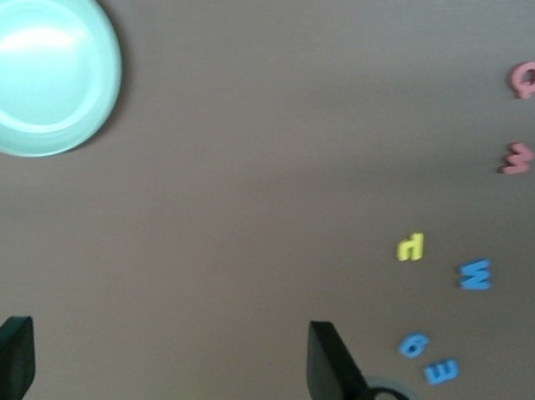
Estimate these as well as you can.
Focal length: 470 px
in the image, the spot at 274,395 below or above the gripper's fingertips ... below
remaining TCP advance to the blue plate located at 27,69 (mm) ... 363
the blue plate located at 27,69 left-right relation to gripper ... left
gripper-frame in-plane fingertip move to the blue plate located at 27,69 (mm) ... 183 to the left, 140 up
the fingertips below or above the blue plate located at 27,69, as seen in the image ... below
